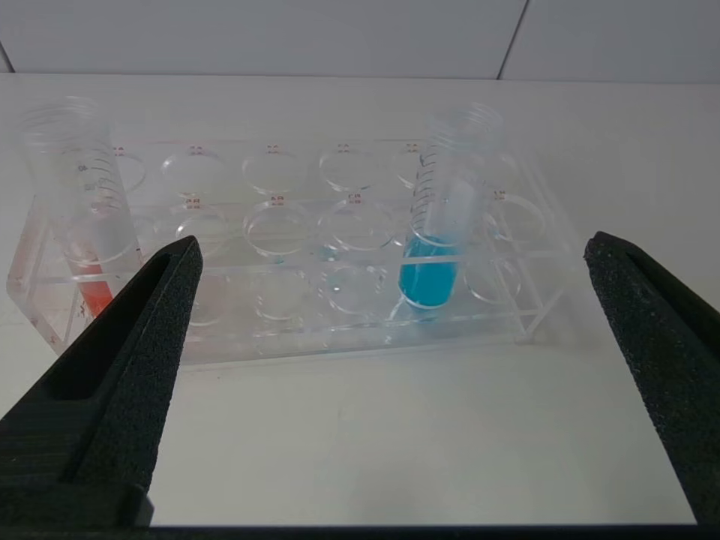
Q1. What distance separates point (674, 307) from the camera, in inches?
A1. It's roughly 3.6 inches from the lens.

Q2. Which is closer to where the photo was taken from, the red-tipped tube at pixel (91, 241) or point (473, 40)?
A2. The red-tipped tube at pixel (91, 241).

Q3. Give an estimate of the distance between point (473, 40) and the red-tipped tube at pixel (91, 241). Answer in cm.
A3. Around 35.4 centimetres.

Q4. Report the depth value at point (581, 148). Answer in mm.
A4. It's roughly 398 millimetres from the lens.

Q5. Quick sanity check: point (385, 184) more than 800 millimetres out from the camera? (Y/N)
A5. N

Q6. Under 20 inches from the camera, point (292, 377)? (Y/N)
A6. Y

